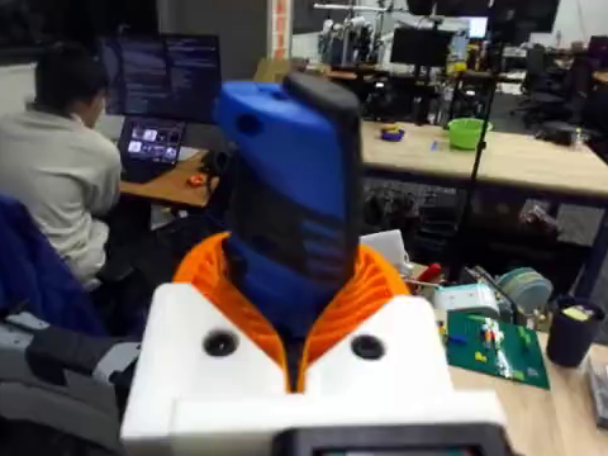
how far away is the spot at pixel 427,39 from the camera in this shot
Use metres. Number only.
4.70

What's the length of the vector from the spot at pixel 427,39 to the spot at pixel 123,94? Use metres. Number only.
3.62

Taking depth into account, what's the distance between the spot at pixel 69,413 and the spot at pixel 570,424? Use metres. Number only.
0.69

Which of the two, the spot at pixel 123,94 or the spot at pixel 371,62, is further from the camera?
spot at pixel 371,62

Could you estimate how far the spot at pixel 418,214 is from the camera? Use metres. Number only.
2.95

